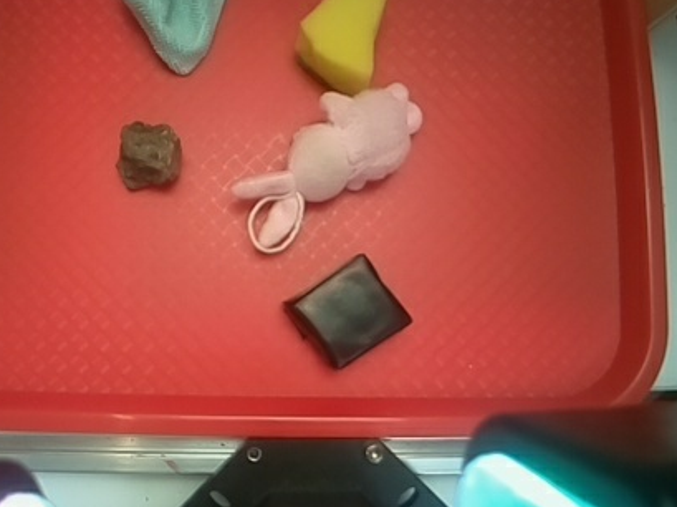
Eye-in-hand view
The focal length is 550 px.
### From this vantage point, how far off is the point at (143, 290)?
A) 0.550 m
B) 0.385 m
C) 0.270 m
C) 0.270 m

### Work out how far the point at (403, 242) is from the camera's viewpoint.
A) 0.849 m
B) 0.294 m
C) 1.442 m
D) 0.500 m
B) 0.294 m

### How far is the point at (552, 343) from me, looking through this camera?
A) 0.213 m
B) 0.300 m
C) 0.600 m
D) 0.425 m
B) 0.300 m

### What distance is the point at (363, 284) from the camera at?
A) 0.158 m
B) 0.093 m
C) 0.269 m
C) 0.269 m

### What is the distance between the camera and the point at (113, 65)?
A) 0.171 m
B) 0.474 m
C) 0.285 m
C) 0.285 m

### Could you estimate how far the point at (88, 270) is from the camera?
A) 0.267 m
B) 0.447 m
A) 0.267 m

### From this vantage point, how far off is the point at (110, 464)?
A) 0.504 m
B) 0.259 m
B) 0.259 m

